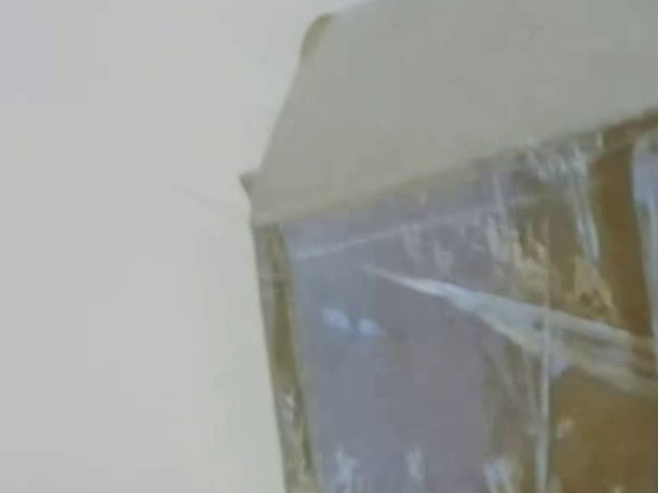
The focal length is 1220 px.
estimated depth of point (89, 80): 32.6 cm.
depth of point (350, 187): 21.8 cm.
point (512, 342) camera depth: 19.4 cm.
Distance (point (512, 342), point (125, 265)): 14.8 cm.
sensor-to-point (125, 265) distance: 31.9 cm.
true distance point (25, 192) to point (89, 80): 3.3 cm.
